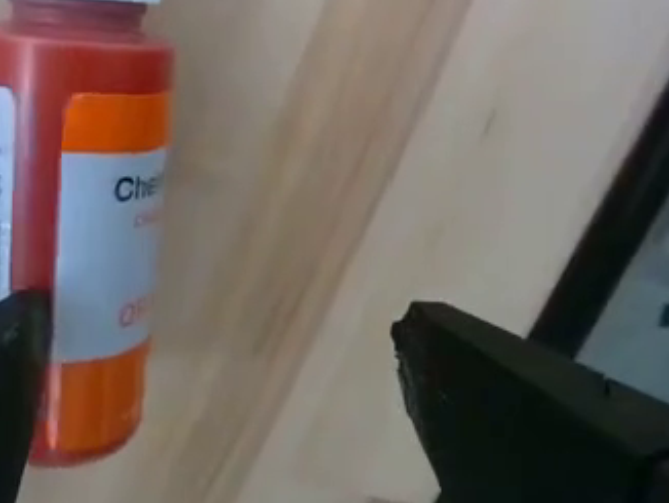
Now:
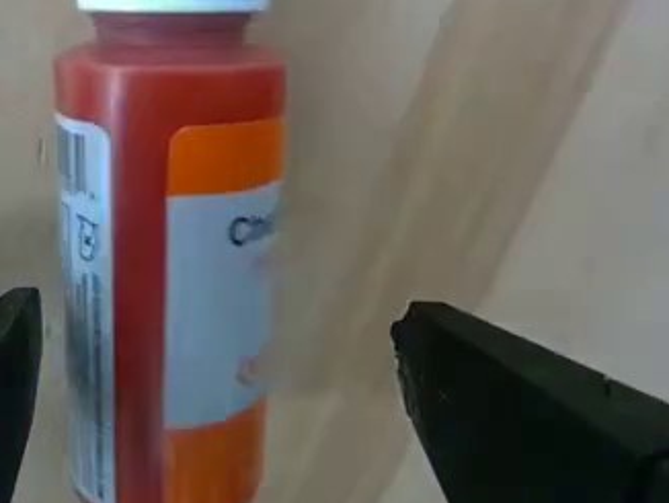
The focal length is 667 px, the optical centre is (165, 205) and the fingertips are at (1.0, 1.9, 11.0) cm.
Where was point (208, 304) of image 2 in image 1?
[95, 251]
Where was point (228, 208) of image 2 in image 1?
[116, 167]
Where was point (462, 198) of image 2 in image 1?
[331, 174]
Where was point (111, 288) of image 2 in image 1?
[10, 234]
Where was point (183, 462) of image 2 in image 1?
[71, 394]
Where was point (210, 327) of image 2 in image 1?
[96, 272]
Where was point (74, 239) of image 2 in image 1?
out of view
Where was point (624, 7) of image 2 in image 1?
[464, 18]
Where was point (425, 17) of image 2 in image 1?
[299, 19]
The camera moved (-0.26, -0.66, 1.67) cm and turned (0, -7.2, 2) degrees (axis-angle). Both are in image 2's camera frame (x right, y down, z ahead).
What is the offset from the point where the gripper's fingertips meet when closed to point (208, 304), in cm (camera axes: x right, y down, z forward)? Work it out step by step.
In image 1: (95, 251)
Lens distortion: small
Without the rotation = (95, 251) rotated by (0, 7.2, -2) degrees = (181, 252)
Shift in y = 252 − 304 = -52 px
Pixels from centre = 252 − 205 = 47 px
Depth = (focal length × move down − pixels from centre × move ahead) ÷ shift = (667 × (-0.66) − 47 × 1.67) ÷ (-52) = (-440.22 − 78.49) ÷ (-52) = -518.71 ÷ (-52) = 10.0 cm
Right of the camera = (x − centre x) × depth ÷ focal length = (208 − 165) × 10.0 ÷ 667 = 0.6 cm
Down from the camera = (y − centre y) × depth ÷ focal length = (304 − 205) × 10.0 ÷ 667 = 1.5 cm
From the fingertips = (right, down, depth) − fingertips = (0.6, 1.5, 10.0) − (1.0, 1.9, 11.0) = (-0.4, -0.4, -1.0) cm
Between the fingers? yes
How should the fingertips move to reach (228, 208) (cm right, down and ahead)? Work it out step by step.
In image 1: (116, 167)
Lens distortion: small
Without the rotation = (116, 167) rotated by (0, 7.2, -2) degrees = (199, 167)
Shift in y = 167 − 208 = -41 px
Pixels from centre = 167 − 205 = -38 px
Depth = (focal length × move down − pixels from centre × move ahead) ÷ shift = (667 × (-0.66) − (-38) × 1.67) ÷ (-41) = (-440.22 − (-63.46)) ÷ (-41) = -376.76 ÷ (-41) = 9.2 cm
Right of the camera = (x − centre x) × depth ÷ focal length = (228 − 165) × 9.2 ÷ 667 = 0.9 cm
Down from the camera = (y − centre y) × depth ÷ focal length = (208 − 205) × 9.2 ÷ 667 = 0.0 cm
From the fingertips = (right, down, depth) − fingertips = (0.9, 0.0, 9.2) − (1.0, 1.9, 11.0) = (-0.1, -1.9, -1.8) cm
Between the fingers? no
